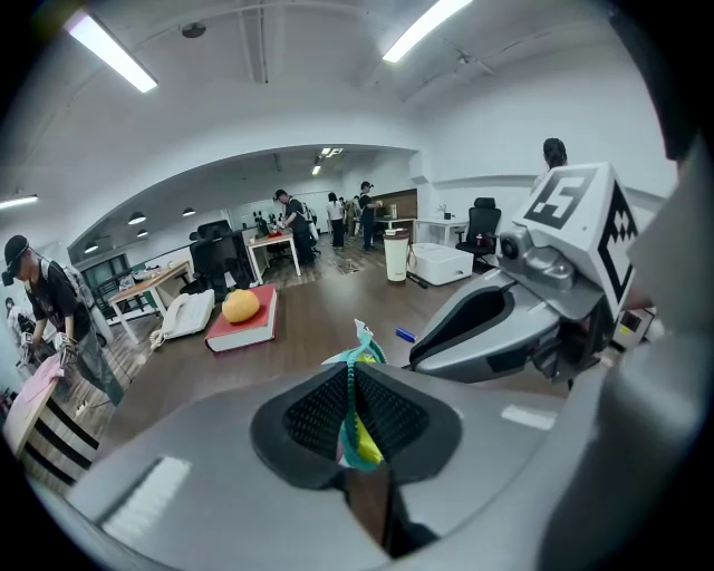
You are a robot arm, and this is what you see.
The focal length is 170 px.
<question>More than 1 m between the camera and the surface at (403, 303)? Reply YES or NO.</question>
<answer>NO</answer>
